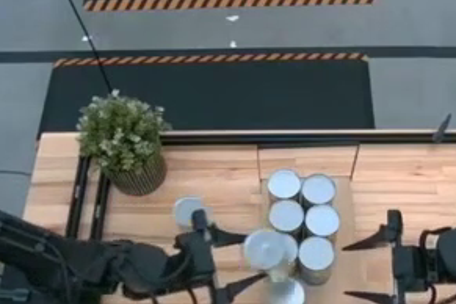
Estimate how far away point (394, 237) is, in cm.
78.6
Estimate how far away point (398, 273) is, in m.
0.716
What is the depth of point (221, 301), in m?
0.747
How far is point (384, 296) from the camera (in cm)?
76.3
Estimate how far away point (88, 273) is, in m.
0.728
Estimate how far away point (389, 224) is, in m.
0.781
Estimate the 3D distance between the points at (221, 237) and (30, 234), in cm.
27.3
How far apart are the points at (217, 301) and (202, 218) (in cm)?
13.2
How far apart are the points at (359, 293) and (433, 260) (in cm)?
12.5
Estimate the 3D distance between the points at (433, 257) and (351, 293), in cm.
13.9
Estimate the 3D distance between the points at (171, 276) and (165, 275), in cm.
0.9
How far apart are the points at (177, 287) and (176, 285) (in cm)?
1.4
